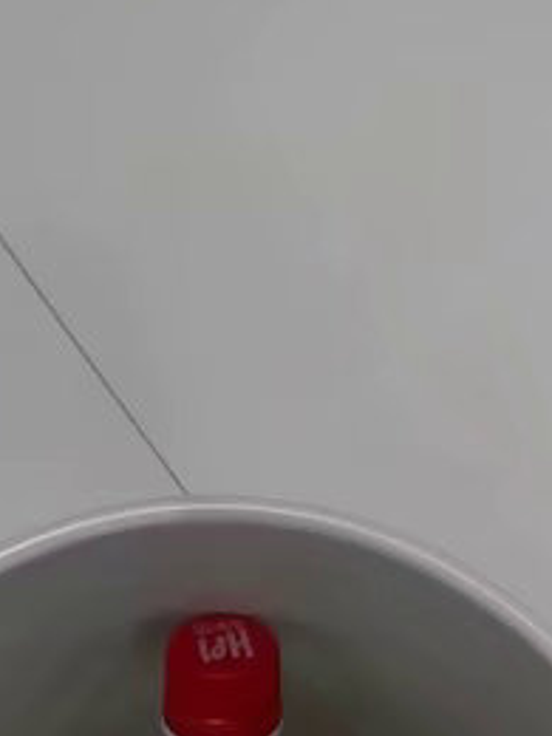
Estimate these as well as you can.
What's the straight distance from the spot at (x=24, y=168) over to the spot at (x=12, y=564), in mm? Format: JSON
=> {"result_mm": 367}
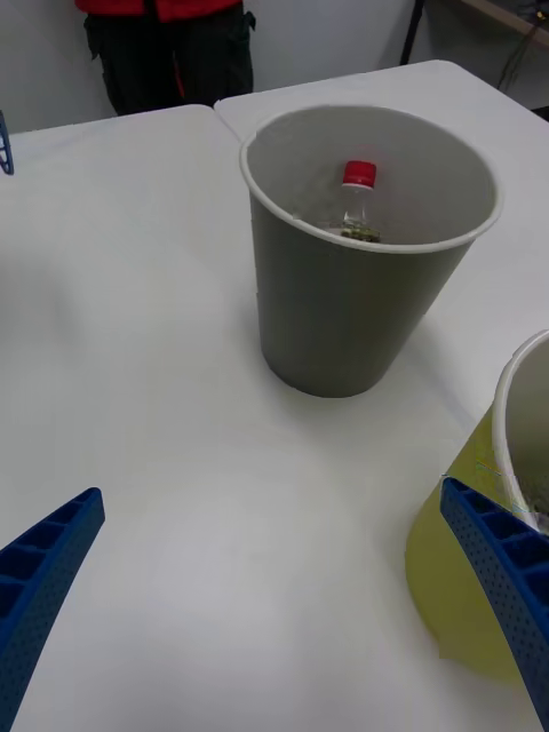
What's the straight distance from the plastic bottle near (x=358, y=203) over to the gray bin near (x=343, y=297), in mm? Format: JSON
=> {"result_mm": 149}
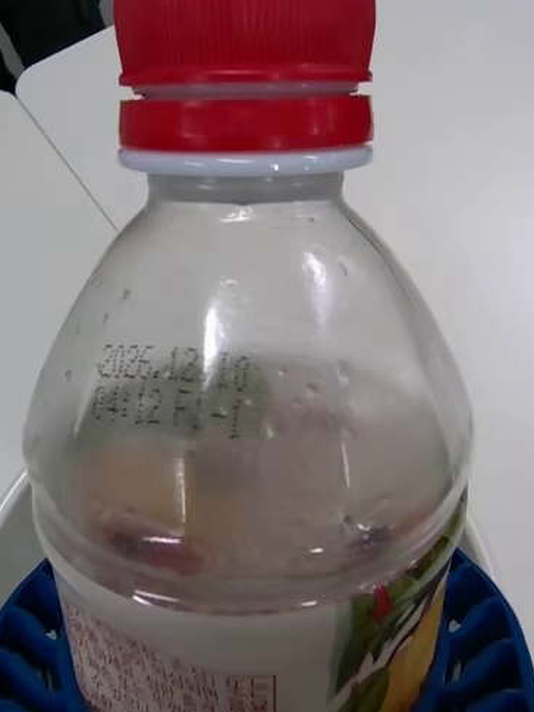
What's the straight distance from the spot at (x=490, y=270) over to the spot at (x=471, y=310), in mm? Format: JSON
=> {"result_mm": 47}
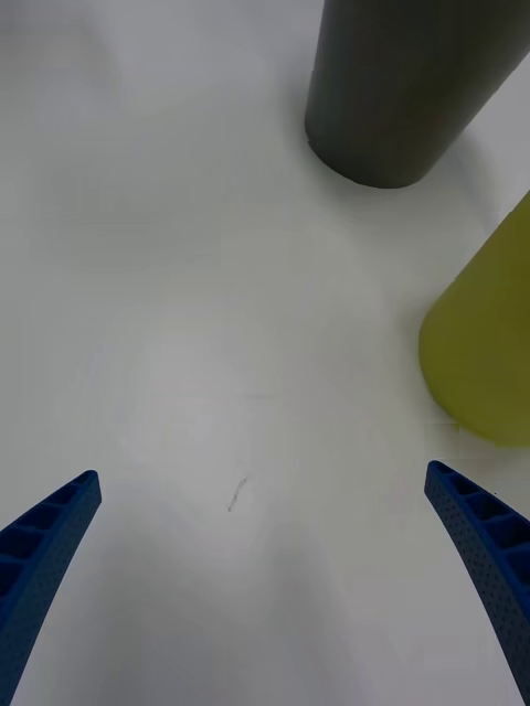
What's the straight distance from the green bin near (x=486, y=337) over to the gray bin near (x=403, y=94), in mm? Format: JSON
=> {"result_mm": 214}
